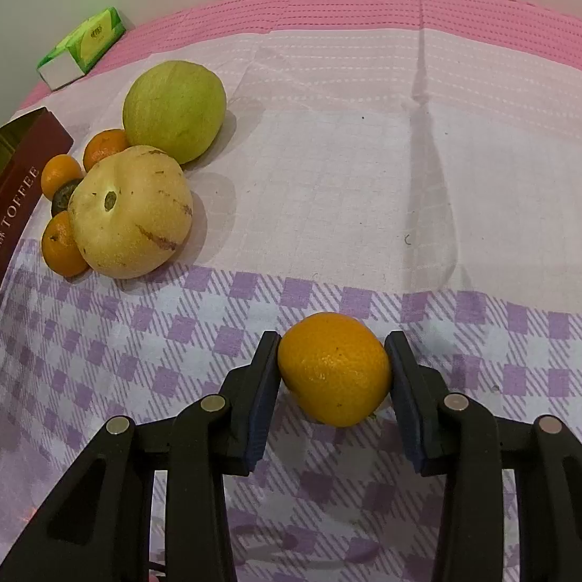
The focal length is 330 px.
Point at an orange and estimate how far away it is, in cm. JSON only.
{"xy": [332, 363], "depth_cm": 9.4}
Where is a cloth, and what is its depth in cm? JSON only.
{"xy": [503, 181], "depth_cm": 15.3}
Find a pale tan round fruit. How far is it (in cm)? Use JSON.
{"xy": [132, 205], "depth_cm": 11.8}
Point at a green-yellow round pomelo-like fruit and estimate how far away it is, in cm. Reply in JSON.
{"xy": [173, 109], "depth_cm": 14.6}
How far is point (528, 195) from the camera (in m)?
0.148
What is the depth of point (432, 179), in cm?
15.0
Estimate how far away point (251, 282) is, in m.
0.144
